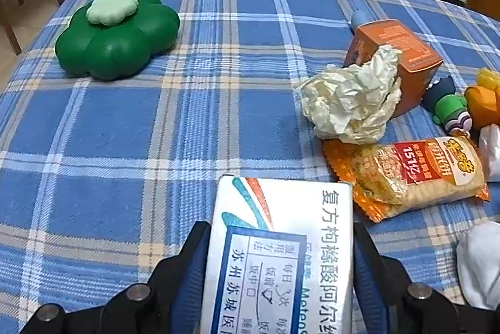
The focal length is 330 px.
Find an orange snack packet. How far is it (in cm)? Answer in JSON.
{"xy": [394, 179], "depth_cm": 16.1}
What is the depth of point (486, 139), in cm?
18.9
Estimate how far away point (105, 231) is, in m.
0.141
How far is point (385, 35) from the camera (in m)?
0.196
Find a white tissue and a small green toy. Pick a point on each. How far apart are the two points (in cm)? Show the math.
White tissue: pixel (350, 103), depth ≈ 14.5 cm
Small green toy: pixel (116, 34), depth ≈ 18.8 cm
Gap in the image plane ≈ 15.3 cm
Depth gap = 18.8 - 14.5 = 4.3 cm
Straight-line distance = sqrt(gap in the image plane^2 + depth gap^2) = sqrt(15.3^2 + 4.3^2) = 15.9 cm
